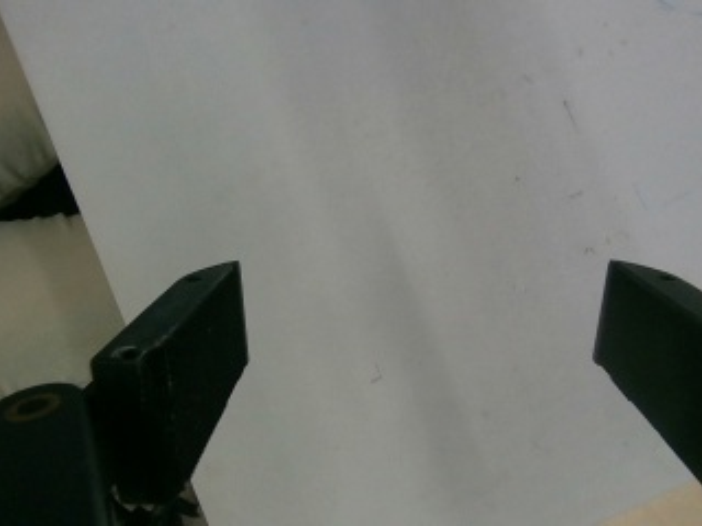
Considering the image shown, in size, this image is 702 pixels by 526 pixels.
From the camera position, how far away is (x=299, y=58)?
0.767ft

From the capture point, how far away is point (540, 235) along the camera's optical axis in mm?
221

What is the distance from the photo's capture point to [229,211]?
23.1 centimetres

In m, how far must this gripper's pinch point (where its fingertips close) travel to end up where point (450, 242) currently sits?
0.12

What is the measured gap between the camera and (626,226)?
0.718 ft

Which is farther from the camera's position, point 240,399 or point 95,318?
point 95,318

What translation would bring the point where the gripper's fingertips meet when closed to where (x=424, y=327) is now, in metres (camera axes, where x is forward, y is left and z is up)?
(0.111, -0.020, -0.024)

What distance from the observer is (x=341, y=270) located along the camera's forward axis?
22.6cm

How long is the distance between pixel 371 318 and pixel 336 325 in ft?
0.06

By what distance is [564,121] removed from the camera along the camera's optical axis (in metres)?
0.22

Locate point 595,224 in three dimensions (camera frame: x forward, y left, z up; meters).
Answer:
(0.220, -0.116, 0.018)

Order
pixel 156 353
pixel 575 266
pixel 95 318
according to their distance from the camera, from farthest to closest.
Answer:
1. pixel 95 318
2. pixel 575 266
3. pixel 156 353

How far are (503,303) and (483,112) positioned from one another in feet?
0.30

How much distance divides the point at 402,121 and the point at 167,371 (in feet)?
0.61

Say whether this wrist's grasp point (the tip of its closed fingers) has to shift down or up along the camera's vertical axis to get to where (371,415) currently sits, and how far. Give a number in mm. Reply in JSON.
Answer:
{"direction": "down", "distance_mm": 65}

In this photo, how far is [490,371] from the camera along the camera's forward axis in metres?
0.22

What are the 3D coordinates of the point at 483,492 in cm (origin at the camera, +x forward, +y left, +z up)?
(21.7, -6.2, -10.6)

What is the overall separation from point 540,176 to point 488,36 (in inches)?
2.89

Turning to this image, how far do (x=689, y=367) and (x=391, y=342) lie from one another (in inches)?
6.09

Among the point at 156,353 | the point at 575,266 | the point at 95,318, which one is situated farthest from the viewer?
the point at 95,318

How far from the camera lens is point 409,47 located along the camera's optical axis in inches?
9.07

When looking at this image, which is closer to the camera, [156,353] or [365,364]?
[156,353]

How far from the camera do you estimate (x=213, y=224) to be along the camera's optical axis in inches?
9.12

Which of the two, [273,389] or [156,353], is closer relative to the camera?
[156,353]

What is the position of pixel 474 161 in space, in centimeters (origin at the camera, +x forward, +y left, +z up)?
(22.5, -5.9, 4.9)

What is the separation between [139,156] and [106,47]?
0.193 ft

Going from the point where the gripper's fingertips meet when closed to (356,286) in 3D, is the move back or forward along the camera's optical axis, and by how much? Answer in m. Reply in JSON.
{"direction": "forward", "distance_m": 0.114}
